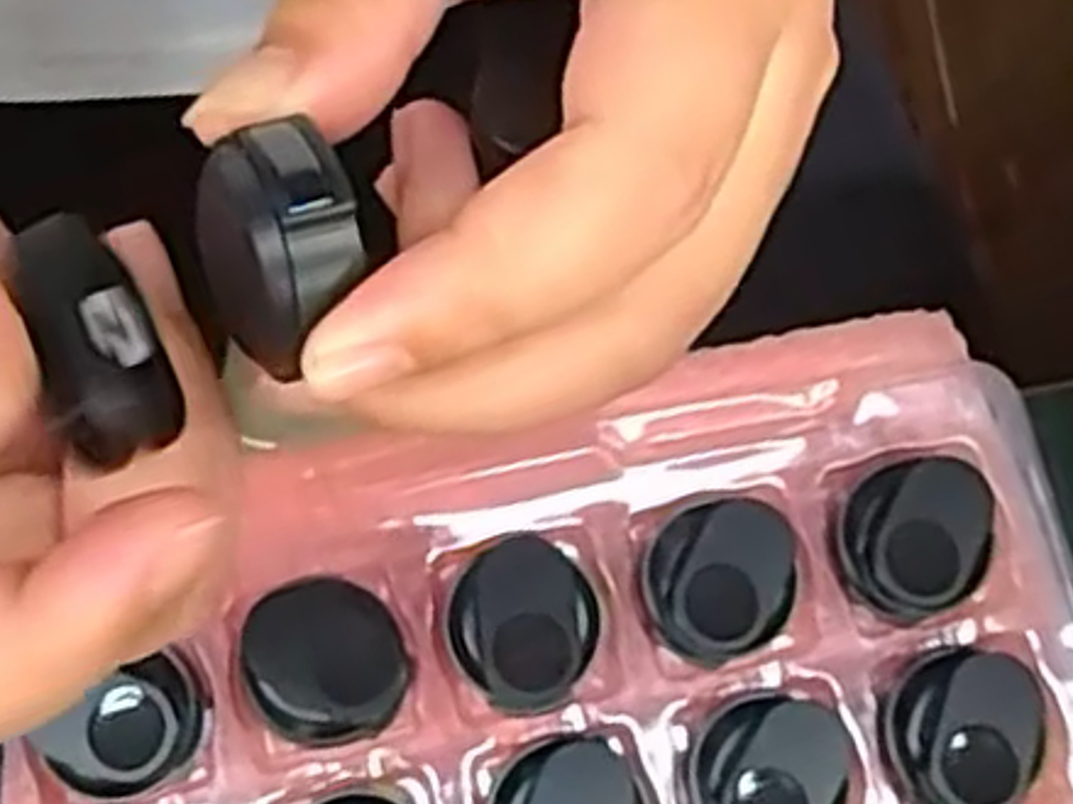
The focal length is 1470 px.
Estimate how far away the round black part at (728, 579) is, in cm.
26.9
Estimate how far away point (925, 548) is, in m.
0.27
